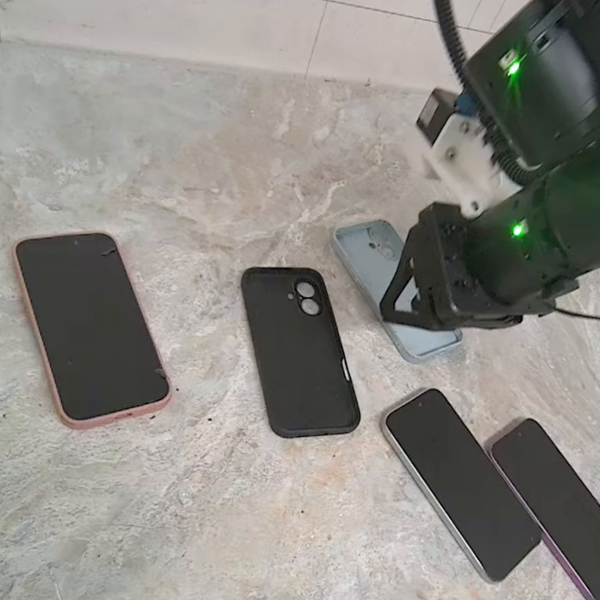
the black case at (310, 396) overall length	0.15m
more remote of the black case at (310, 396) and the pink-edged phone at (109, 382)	The black case
